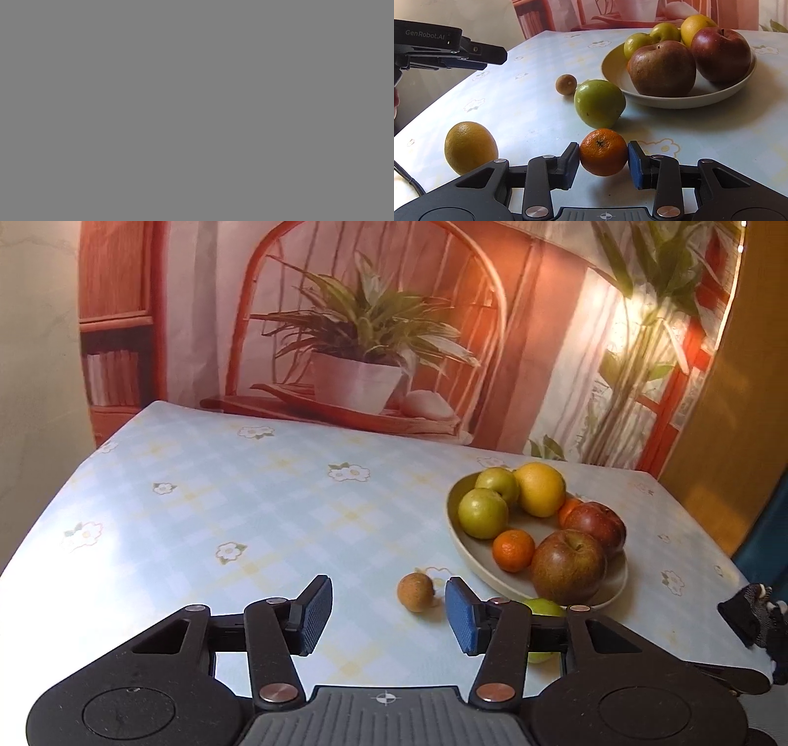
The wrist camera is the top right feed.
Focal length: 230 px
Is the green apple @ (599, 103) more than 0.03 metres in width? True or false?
True.
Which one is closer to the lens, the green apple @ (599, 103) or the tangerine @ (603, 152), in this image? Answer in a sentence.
Between the green apple @ (599, 103) and the tangerine @ (603, 152), the lens is nearest to the tangerine.
